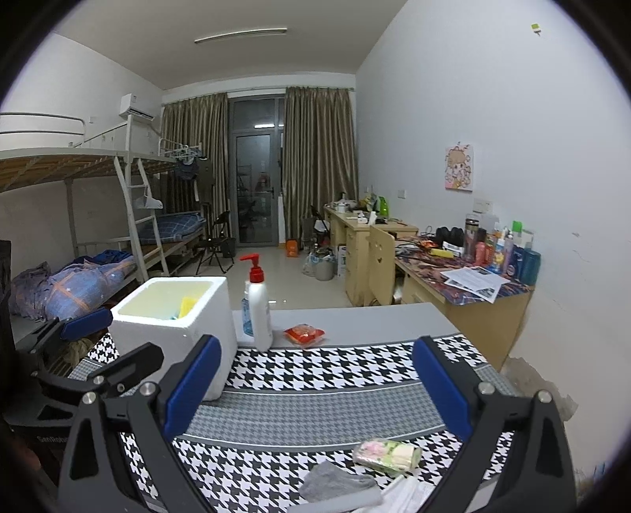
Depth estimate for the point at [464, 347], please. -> Estimated at 45.4 cm.
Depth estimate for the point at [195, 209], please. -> Estimated at 359.6 cm.
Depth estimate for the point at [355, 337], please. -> Estimated at 52.0 cm.
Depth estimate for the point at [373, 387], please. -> Estimated at 37.6 cm.
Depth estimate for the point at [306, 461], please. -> Estimated at 24.5 cm.
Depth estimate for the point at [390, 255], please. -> Estimated at 112.5 cm.
